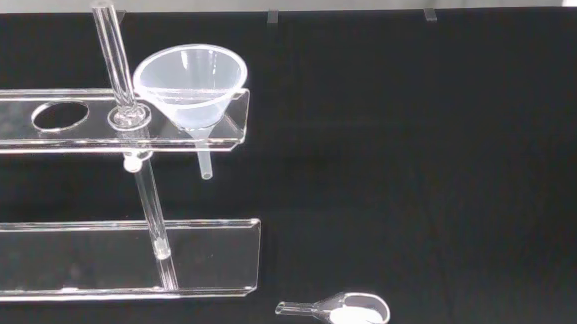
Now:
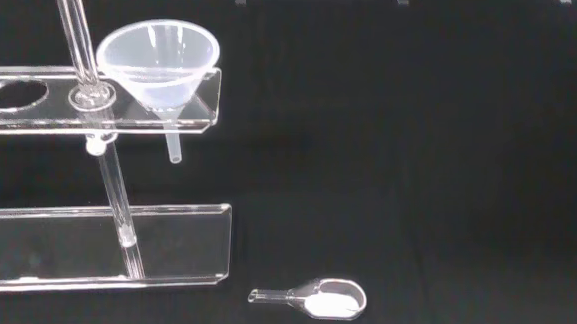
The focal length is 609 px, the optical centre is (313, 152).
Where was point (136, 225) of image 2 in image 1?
[170, 238]
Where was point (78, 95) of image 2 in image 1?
[116, 116]
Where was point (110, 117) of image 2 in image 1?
[146, 136]
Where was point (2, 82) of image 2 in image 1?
[46, 104]
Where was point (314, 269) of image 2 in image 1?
[339, 283]
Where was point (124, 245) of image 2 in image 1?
[159, 257]
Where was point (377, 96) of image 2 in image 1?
[405, 112]
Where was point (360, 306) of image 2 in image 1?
[384, 320]
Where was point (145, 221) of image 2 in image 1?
[179, 234]
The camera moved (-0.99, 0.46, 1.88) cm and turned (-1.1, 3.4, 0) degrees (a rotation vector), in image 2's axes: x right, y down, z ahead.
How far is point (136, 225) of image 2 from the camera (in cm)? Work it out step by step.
In image 1: (170, 238)
Lens distortion: small
Without the rotation = (170, 238) rotated by (1.1, -3.4, 0) degrees = (132, 227)
Disparity in x = 132 - 136 = -4 px, too small to triangulate
Depth by eye ≈ 62.4 cm
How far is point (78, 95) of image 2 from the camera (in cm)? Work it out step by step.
In image 1: (116, 116)
Lens distortion: small
Without the rotation = (116, 116) rotated by (1.1, -3.4, 0) degrees = (75, 103)
Disparity in y = 103 - 95 = 8 px, too small to triangulate
Depth by eye ≈ 47.5 cm
